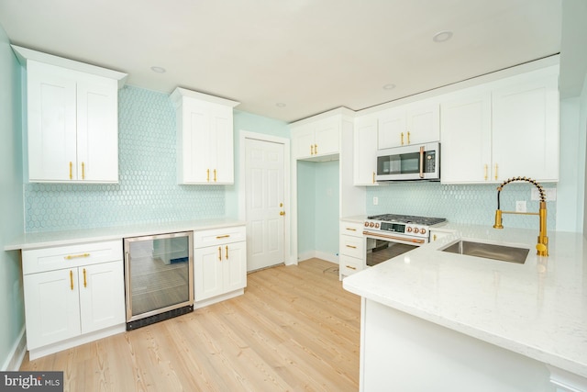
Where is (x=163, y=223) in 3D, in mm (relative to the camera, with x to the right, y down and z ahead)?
(-1594, 338, 2979)

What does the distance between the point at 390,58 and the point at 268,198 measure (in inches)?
104

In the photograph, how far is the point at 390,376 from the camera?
1028mm

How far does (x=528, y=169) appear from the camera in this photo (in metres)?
2.35

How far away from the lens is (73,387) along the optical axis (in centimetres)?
165

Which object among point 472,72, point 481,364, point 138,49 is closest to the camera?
point 481,364

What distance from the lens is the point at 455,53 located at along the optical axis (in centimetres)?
215

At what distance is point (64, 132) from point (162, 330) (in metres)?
2.06

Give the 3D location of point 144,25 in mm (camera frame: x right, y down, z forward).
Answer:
(-1115, -1276, 1813)

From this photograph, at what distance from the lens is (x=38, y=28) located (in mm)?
1831

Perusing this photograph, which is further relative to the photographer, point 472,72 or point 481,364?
point 472,72

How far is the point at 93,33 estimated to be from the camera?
6.22ft

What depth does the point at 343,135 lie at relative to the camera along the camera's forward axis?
358 centimetres

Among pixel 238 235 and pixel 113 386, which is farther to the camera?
pixel 238 235

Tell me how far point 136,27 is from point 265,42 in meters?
0.97

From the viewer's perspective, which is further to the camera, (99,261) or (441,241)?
(99,261)

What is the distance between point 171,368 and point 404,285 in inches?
73.7

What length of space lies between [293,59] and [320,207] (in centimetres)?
293

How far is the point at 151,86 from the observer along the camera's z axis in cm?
286

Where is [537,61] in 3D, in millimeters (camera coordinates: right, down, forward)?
(2260, -1247, 2242)

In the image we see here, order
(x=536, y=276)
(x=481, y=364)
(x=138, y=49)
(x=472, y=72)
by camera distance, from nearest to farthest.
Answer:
(x=481, y=364)
(x=536, y=276)
(x=138, y=49)
(x=472, y=72)

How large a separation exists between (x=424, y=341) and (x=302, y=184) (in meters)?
3.70

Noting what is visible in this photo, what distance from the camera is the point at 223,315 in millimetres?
2629
